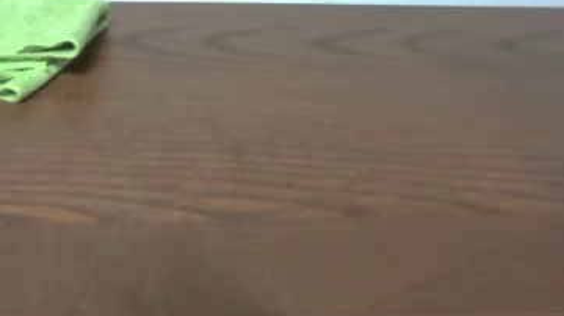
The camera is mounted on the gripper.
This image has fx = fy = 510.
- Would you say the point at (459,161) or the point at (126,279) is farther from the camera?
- The point at (459,161) is deeper.
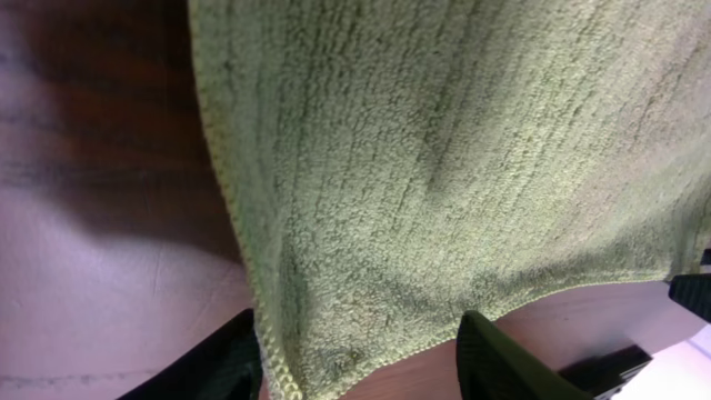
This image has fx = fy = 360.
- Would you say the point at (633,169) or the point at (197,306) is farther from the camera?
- The point at (633,169) is deeper.
